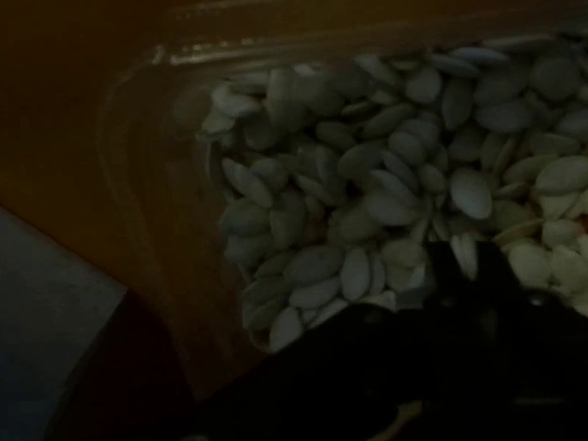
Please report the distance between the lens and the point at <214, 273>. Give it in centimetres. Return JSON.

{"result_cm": 23.5}

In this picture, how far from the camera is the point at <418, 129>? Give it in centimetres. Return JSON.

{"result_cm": 15.8}

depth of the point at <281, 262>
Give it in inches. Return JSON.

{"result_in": 7.2}

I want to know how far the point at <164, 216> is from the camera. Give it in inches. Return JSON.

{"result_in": 8.7}

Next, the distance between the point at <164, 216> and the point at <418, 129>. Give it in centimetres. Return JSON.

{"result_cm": 11.1}

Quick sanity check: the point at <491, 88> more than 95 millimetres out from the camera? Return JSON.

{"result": true}

